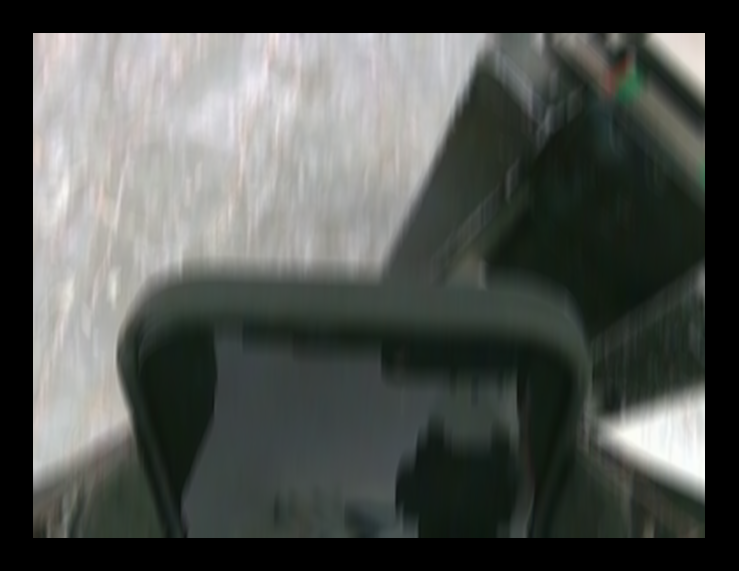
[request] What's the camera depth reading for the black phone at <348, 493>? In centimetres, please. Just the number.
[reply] 12.2
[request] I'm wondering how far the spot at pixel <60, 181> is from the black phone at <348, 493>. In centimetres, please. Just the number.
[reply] 32.0
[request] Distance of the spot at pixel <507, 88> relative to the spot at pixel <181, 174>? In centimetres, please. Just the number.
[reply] 28.1
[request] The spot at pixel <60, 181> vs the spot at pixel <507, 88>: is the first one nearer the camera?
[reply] No
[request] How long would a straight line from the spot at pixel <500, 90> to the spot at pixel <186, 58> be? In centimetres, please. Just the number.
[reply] 31.1
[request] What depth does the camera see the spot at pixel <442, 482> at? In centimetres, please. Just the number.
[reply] 12.0
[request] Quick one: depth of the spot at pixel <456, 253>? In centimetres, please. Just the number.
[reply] 16.5
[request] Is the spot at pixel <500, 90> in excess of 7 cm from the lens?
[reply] Yes
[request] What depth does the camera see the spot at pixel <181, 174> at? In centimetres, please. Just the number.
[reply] 38.5
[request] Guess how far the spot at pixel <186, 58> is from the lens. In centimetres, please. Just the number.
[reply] 40.6
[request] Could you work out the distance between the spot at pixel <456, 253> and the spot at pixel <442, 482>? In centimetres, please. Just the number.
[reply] 6.3
